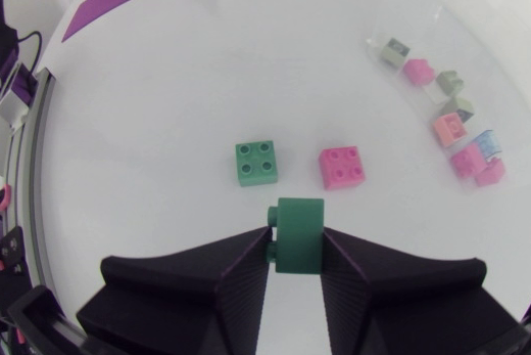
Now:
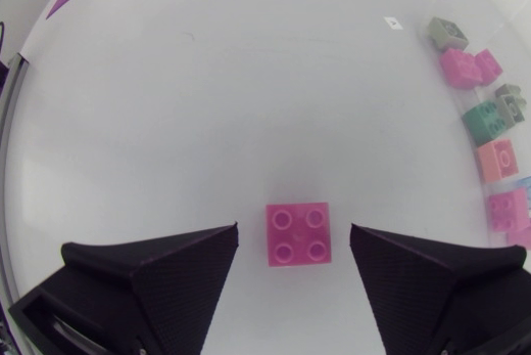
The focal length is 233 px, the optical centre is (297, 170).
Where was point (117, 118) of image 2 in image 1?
[192, 112]
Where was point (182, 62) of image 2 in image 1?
[239, 75]
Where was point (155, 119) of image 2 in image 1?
[228, 111]
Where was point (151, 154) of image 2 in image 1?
[230, 134]
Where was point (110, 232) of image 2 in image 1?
[197, 193]
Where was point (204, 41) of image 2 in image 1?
[251, 60]
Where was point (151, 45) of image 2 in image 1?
[207, 62]
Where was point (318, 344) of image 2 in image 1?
hidden
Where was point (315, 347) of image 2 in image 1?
hidden
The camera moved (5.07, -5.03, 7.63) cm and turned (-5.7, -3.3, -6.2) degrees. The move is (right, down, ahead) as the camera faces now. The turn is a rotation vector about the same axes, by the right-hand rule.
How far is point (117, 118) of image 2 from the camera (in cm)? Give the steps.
Same point in image 1: (192, 112)
Lens distortion: too large to triangulate
Depth by eye ≈ 13.4 cm
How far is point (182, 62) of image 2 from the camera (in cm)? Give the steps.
Same point in image 1: (239, 75)
Lens distortion: too large to triangulate
Depth by eye ≈ 14.9 cm
